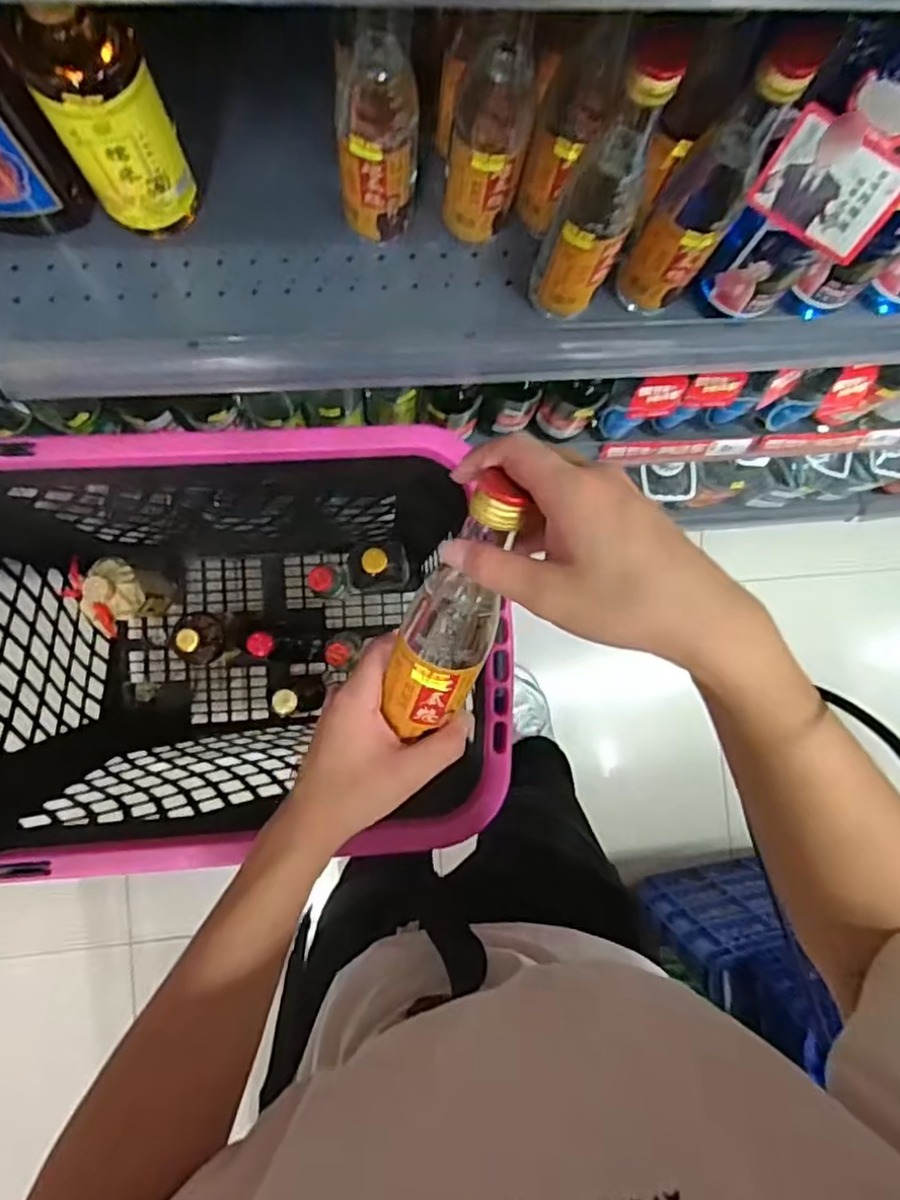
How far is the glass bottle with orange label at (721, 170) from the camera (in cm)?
42.9
